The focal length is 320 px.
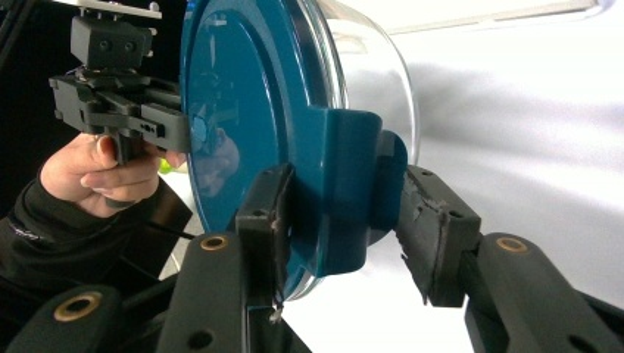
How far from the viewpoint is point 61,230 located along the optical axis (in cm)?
29.8

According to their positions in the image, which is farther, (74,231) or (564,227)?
(74,231)

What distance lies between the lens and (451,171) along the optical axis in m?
0.20

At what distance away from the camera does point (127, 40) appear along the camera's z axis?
9.32 inches

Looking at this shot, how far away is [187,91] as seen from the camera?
0.21 metres

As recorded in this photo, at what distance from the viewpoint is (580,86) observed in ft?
0.54

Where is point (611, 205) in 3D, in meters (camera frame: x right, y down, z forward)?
(0.133, 0.012, 0.140)

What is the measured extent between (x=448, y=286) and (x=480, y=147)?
14.1 centimetres

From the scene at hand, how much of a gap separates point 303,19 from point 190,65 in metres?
0.13

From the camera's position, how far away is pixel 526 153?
172mm

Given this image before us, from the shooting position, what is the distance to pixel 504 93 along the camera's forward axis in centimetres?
19.2

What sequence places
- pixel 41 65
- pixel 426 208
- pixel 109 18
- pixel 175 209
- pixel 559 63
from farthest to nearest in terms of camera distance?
1. pixel 175 209
2. pixel 41 65
3. pixel 109 18
4. pixel 559 63
5. pixel 426 208

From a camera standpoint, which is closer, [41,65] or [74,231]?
[74,231]

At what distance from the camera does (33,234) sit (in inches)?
11.72

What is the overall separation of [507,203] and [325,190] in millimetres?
130

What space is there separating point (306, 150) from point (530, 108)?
0.505 ft

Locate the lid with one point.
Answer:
[237,111]

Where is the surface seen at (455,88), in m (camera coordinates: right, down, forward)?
(0.099, -0.061, 0.218)
